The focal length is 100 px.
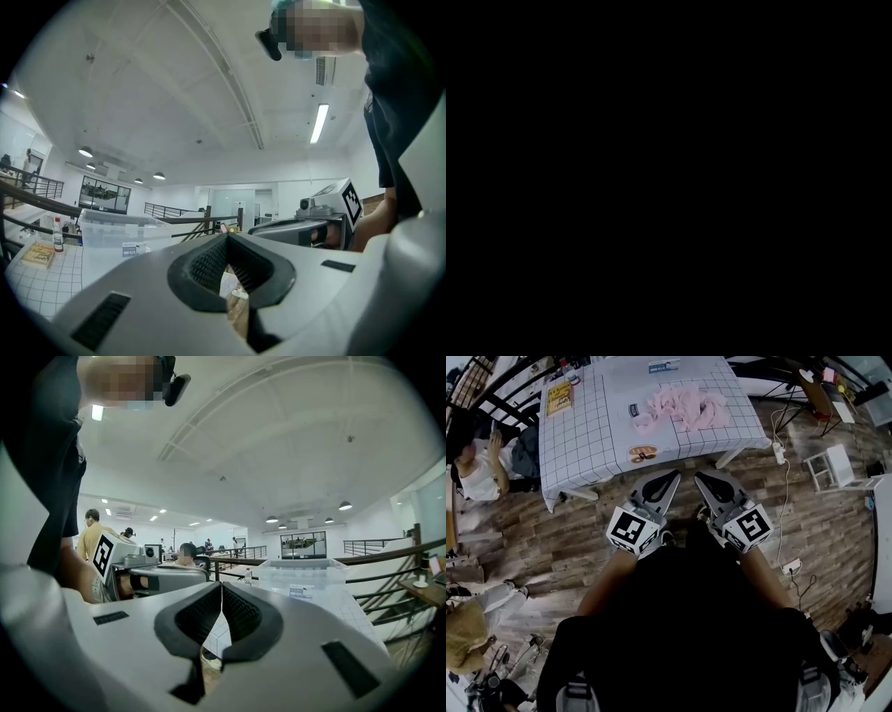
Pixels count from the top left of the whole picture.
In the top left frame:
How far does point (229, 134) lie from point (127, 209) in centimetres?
820.5

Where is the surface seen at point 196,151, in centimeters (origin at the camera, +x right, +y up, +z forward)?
(-126.4, 125.4, 465.5)

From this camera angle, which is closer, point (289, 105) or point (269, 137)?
point (289, 105)

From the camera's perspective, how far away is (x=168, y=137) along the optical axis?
368.0cm

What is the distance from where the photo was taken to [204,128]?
3244 mm

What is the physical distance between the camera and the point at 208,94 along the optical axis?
6.773ft

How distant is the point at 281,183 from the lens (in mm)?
3086

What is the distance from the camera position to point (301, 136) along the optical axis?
9.132 ft

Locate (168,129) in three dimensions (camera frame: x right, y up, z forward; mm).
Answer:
(-1933, 1756, 3274)

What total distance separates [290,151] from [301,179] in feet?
3.382

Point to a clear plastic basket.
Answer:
(115, 230)

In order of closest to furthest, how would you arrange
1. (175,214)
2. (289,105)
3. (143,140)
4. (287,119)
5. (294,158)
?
(289,105) < (287,119) < (294,158) < (143,140) < (175,214)

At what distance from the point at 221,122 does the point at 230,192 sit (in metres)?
3.884

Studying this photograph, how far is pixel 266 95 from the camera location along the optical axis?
182.8 centimetres

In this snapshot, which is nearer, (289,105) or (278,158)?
(289,105)

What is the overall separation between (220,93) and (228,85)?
0.453 m

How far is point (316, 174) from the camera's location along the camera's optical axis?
261.2 centimetres

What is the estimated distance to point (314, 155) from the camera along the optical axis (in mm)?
2750
